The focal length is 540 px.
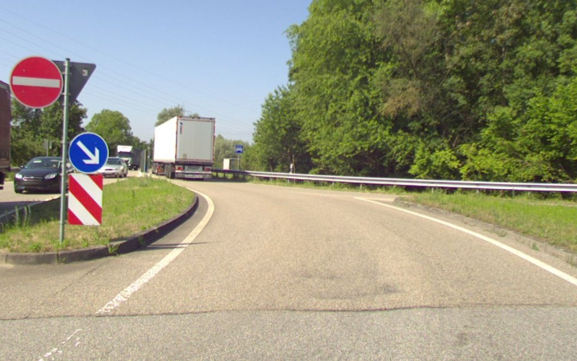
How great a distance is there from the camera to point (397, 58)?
35404 mm

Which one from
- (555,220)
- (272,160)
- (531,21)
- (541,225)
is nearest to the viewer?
(541,225)

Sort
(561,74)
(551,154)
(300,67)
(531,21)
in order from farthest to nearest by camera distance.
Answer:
(300,67), (561,74), (531,21), (551,154)

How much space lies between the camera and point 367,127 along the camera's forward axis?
33543mm

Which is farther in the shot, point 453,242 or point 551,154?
point 551,154

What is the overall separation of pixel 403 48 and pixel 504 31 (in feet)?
19.5

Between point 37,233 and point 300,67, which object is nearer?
point 37,233

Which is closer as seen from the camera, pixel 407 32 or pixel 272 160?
pixel 407 32

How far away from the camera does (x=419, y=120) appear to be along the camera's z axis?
35993mm

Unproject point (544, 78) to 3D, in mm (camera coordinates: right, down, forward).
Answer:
(14342, -5614, 32240)

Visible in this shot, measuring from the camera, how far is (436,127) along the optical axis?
131 ft

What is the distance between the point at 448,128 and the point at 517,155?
831 centimetres

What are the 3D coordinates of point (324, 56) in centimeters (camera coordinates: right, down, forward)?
(241, -813, 3684)

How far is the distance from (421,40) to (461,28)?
5892 millimetres

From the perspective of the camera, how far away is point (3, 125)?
15309 mm

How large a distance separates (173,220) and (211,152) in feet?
74.8

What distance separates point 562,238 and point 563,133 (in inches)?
813

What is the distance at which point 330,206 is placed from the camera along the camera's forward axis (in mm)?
17340

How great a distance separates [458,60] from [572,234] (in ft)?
89.8

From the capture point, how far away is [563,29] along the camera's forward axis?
107ft

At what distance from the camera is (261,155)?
154 ft

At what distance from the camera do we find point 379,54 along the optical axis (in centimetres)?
3562

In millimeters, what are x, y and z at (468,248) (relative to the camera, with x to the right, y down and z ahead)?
(2953, 1084, 9486)
